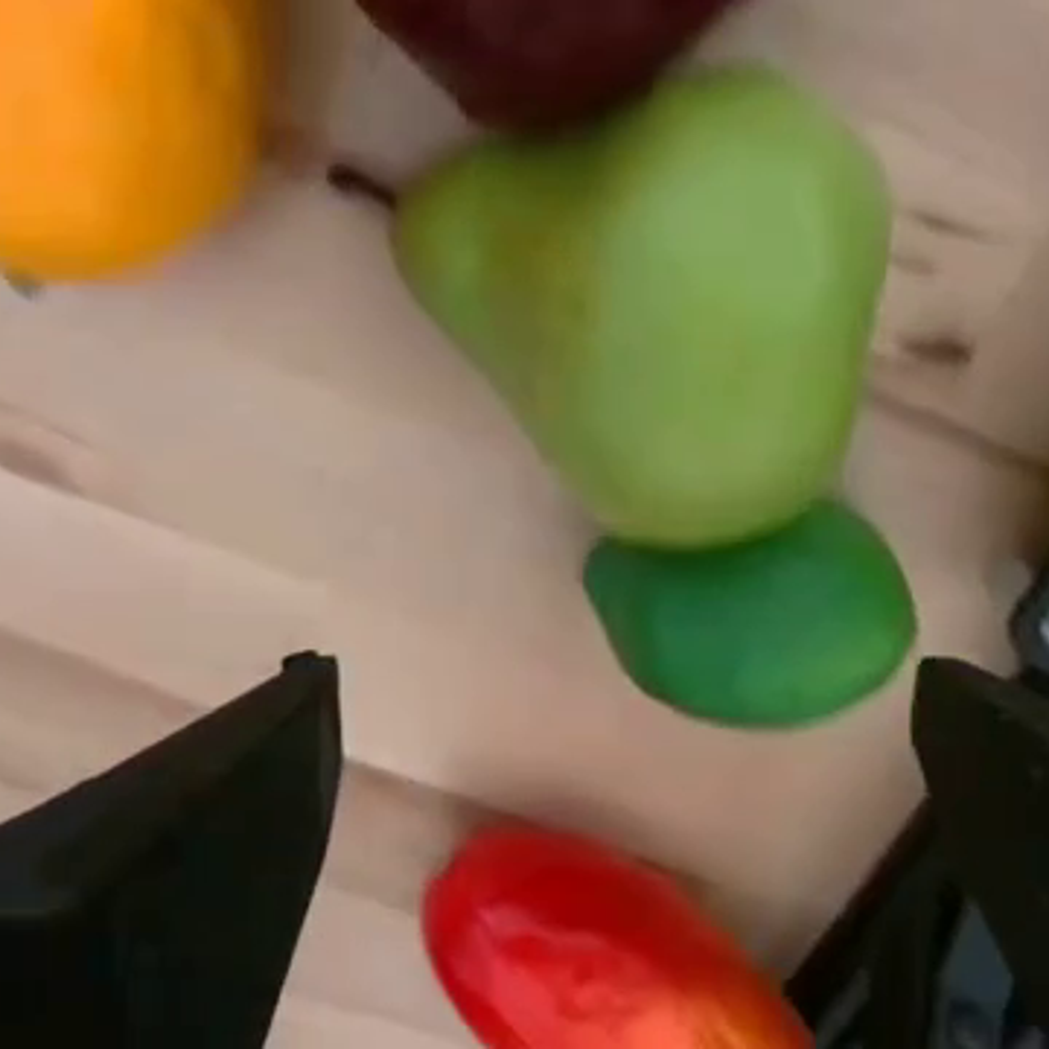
Going straight from the dark red apple at x=537, y=59 to the yellow squash at x=77, y=103 covers 3 in.
